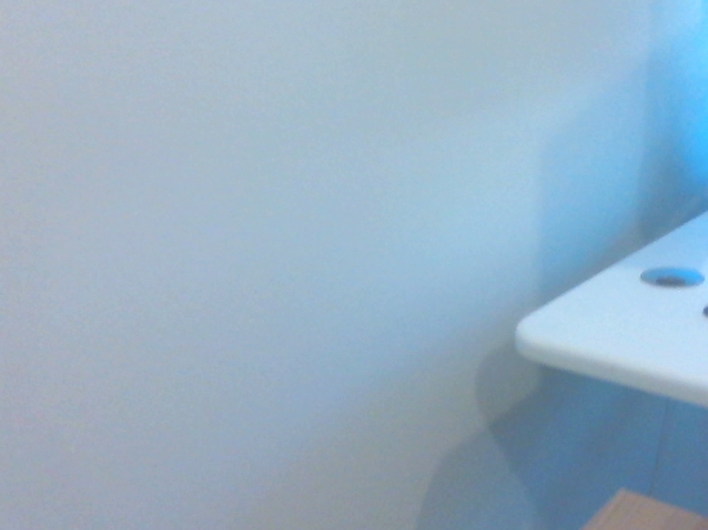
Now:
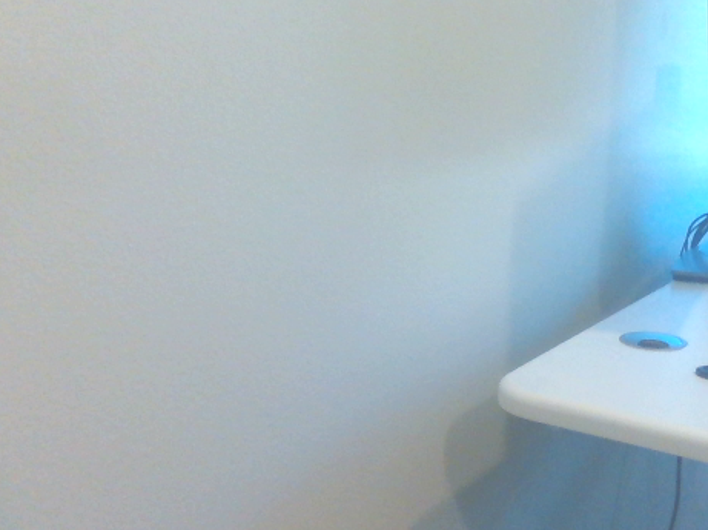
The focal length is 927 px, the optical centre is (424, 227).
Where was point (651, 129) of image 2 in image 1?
[693, 56]
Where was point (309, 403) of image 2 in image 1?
[331, 354]
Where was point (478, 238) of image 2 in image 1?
[497, 189]
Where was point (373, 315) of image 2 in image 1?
[391, 272]
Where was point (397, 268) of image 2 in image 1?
[412, 227]
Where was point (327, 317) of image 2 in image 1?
[344, 278]
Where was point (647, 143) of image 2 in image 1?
[688, 70]
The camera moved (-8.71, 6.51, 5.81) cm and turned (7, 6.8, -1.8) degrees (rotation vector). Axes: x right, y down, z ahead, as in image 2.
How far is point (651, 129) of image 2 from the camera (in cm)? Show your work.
In image 1: (693, 56)
Lens distortion: small
With the camera's turn undone = (693, 56) rotated by (-7, -6.8, 1.8) degrees = (577, 181)
Disparity in x = 577 - 651 = -74 px
Pixels from centre = 577 - 424 = 153 px
Depth = (focal length * move right - pixels from centre * move ahead) / disparity = (927 * (-8.71) - 153 * 5.81) / (-74) = (-8074.17 - 888.93) / (-74) = -8963.1 / (-74) = 121.1 cm
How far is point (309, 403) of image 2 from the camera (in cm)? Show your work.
In image 1: (331, 354)
Lens distortion: small
With the camera's turn undone = (331, 354) rotated by (-7, -6.8, 1.8) degrees = (208, 471)
Disparity in x = 208 - 309 = -101 px
Pixels from centre = 208 - 424 = -216 px
Depth = (focal length * move right - pixels from centre * move ahead) / disparity = (927 * (-8.71) - (-216) * 5.81) / (-101) = (-8074.17 - (-1254.96)) / (-101) = -6819.21 / (-101) = 67.5 cm
